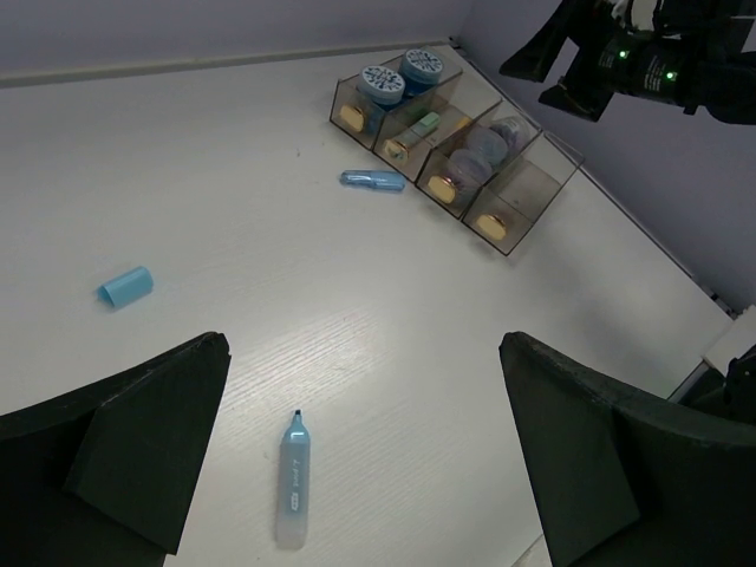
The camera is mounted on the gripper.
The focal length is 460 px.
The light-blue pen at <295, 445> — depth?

roughly 0.378 metres

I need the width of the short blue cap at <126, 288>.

roughly 0.026 metres

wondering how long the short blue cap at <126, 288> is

roughly 0.047 metres

